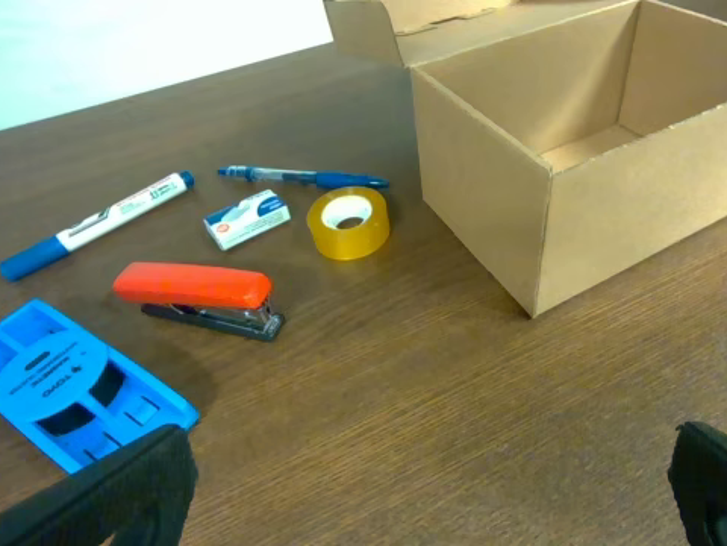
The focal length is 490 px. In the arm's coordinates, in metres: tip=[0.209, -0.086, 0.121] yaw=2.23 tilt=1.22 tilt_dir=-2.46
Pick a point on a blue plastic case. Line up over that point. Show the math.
Blue plastic case: at (71, 393)
Going straight down, the gripper lands: below the image
Offset right in the image ≈ -0.185 m
Offset up in the image ≈ 0.079 m
Image right, in the arm's axes = (cos(yaw), sin(yaw)) = (cos(2.23), sin(2.23)) = (-0.612, 0.790)
Image up, in the arm's axes = (-sin(yaw), cos(yaw)) = (-0.790, -0.612)
Move = offset right * image right + offset up * image up = -0.185 * (-0.612, 0.790) + 0.079 * (-0.790, -0.612) = (0.051, -0.194) m
Target = tip + move = (0.209, -0.086) + (0.051, -0.194) = (0.260, -0.280) m
Length of the move = sqrt(0.051^2 + (-0.194)^2) = 0.201 m
Lined up before the move (within 0.02 m)? 0.201 >= 0.02, so no
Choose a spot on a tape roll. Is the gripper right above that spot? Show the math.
Tape roll: at (349, 220)
Going straight down, the gripper lands: below the image
Offset right in the image ≈ -0.068 m
Offset up in the image ≈ 0.212 m
Image right, in the arm's axes = (cos(yaw), sin(yaw)) = (cos(2.23), sin(2.23)) = (-0.612, 0.790)
Image up, in the arm's axes = (-sin(yaw), cos(yaw)) = (-0.790, -0.612)
Move = offset right * image right + offset up * image up = -0.068 * (-0.612, 0.790) + 0.212 * (-0.790, -0.612) = (-0.126, -0.183) m
Target = tip + move = (0.209, -0.086) + (-0.126, -0.183) = (0.083, -0.269) m
Length of the move = sqrt((-0.126)^2 + (-0.183)^2) = 0.222 m
Lined up (within 0.02 m)? 0.222 >= 0.02, so no
